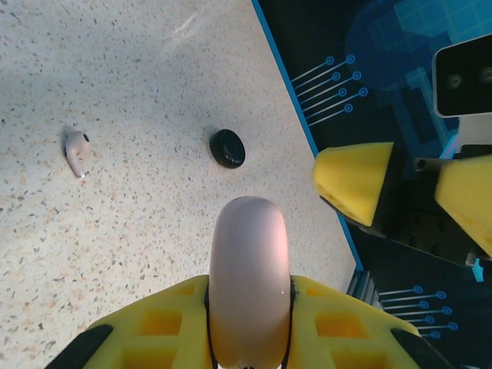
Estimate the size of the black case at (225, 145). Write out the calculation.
Actual size ~ 4.8 cm
Edges: (218, 131), (237, 168)
Apparent size = sqrt((237 - 218)**2 + (168 - 131)**2) = 42 px
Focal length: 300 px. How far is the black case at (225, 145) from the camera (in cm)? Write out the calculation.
Distance = focal length * actual size / apparent size = 300 * 4.8 / 42 = 34.3 cm
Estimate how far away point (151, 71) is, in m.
0.31
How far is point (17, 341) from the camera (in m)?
0.16
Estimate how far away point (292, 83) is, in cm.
69.3
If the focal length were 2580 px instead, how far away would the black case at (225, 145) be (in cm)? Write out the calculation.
Distance = focal length * actual size / apparent size = 2580 * 4.8 / 42 = 294.9 cm
